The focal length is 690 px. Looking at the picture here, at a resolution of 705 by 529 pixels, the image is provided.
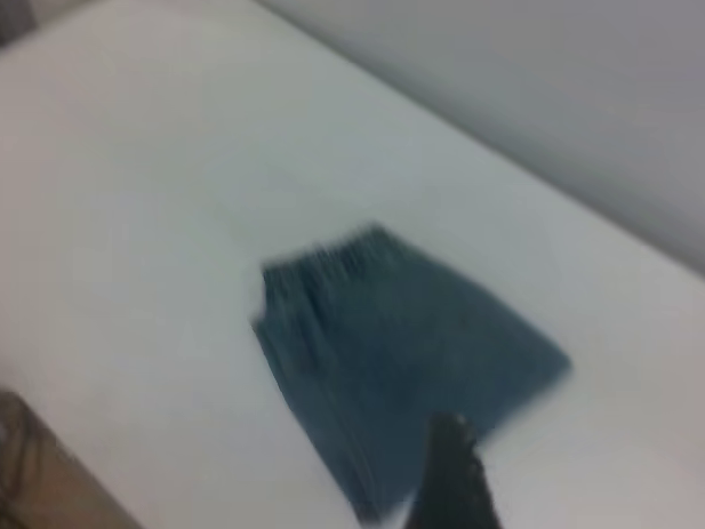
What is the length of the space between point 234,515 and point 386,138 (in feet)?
1.50

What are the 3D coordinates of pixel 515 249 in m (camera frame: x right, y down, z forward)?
(0.178, -0.016, 0.760)

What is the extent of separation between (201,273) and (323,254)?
13.1 cm

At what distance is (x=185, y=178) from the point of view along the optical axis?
79.3 cm

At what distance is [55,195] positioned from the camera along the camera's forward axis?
779mm

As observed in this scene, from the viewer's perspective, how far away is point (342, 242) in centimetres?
75.3

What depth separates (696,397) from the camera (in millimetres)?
677

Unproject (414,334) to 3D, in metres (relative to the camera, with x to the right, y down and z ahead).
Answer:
(0.062, 0.070, 0.697)

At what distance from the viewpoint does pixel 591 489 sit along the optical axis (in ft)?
2.06

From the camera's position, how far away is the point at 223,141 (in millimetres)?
824

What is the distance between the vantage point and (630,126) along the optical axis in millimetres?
729

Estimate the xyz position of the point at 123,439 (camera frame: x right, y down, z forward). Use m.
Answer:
(-0.210, 0.161, 0.640)

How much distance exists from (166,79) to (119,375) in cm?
39.5

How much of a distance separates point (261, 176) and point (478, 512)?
0.73 metres

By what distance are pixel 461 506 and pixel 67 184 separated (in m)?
0.78

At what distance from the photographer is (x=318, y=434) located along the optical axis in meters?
0.64

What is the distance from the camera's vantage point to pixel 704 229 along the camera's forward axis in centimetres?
75.9

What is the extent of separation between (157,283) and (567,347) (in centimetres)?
42.3
